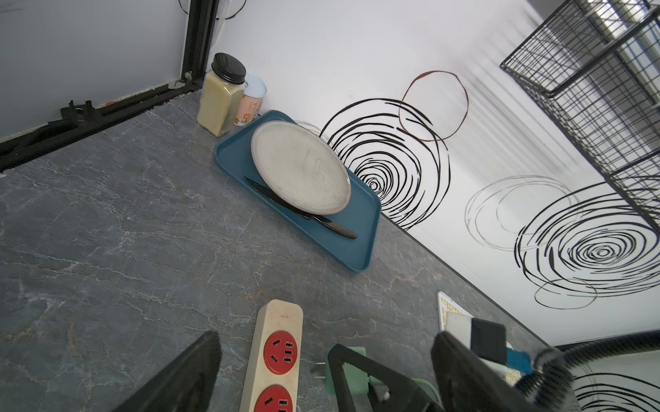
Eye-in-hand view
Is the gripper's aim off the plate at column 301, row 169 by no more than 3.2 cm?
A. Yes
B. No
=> B
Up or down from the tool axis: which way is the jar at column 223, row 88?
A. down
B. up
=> B
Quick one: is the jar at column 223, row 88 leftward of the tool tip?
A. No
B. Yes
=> B
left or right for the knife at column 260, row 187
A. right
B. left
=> B
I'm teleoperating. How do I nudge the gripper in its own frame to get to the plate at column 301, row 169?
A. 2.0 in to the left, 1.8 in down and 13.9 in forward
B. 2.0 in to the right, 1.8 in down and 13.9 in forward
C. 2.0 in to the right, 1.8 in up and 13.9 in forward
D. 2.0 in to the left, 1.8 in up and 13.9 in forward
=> A
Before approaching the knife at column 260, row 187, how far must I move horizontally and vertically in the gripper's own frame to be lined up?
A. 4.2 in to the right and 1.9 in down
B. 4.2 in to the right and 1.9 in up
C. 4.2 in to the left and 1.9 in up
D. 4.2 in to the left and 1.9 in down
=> D
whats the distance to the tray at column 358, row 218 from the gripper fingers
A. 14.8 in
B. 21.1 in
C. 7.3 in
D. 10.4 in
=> A
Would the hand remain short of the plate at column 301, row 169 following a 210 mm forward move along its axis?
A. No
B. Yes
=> B
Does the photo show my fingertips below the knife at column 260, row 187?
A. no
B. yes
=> B
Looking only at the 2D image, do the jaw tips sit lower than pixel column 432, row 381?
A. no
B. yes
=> A
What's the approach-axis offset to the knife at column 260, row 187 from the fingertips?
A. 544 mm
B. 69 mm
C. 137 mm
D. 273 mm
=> D
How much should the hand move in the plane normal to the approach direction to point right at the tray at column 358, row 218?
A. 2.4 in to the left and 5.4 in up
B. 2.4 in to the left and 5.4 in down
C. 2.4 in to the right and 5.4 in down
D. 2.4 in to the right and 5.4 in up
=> C
